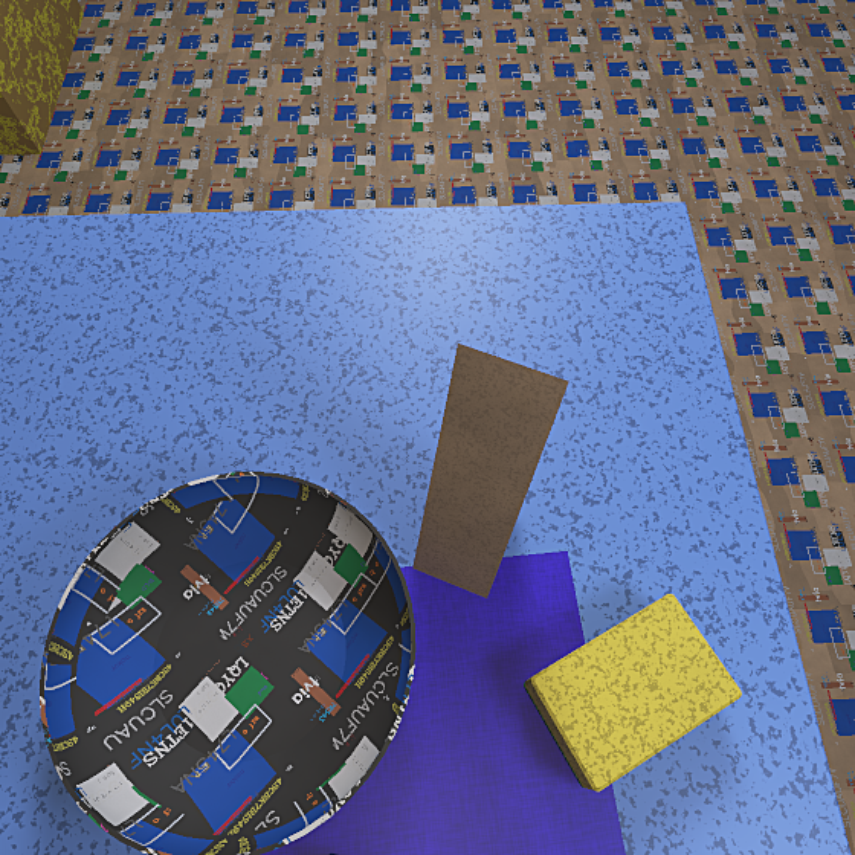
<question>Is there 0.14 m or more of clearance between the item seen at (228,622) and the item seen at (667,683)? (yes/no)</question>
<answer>No.</answer>
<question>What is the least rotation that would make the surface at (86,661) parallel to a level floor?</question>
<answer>48 deg.</answer>
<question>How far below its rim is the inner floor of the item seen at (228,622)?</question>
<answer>0.05 m.</answer>
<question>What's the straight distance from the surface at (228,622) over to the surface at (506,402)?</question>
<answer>0.26 m.</answer>
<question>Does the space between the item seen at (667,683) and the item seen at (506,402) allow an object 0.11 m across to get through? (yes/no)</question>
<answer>No.</answer>
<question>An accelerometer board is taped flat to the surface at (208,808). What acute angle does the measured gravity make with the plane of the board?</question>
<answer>50 deg.</answer>
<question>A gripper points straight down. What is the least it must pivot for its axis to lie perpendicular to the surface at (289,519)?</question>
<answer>41 deg.</answer>
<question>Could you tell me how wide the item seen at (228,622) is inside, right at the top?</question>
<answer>0.22 m.</answer>
